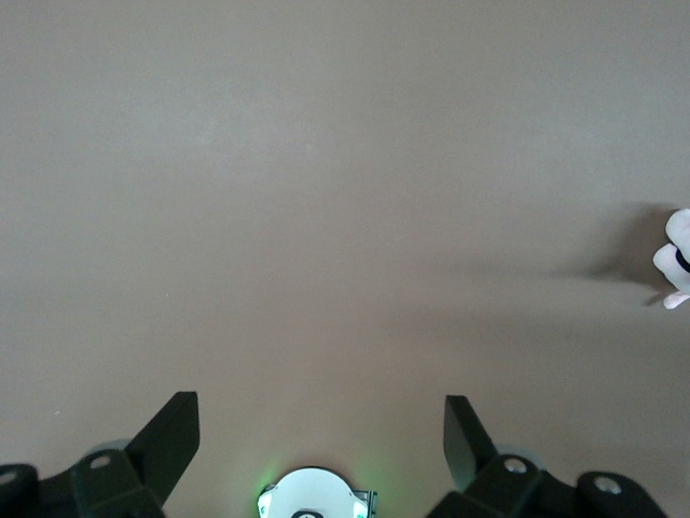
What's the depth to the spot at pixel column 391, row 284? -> It's roughly 24.9 inches from the lens.
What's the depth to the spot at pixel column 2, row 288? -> It's roughly 25.9 inches from the lens.
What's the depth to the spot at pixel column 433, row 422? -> It's roughly 26.4 inches from the lens.
